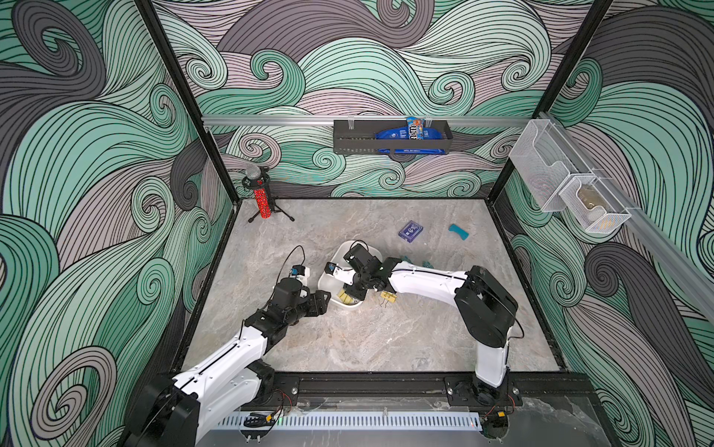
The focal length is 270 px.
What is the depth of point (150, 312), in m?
0.752
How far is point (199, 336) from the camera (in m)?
0.848
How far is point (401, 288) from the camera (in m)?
0.628
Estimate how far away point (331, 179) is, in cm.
119.9
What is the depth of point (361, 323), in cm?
87.7
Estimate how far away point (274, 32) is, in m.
0.787
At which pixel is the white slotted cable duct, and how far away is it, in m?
(455, 421), 0.711 m
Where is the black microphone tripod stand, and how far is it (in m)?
(262, 183), 0.955 m
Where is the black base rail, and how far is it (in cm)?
(452, 392), 74.1 cm
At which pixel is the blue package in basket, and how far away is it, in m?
(416, 129), 0.918 m
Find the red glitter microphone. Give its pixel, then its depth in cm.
(263, 206), 104.2 cm
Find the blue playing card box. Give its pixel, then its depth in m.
(409, 232), 1.090 m
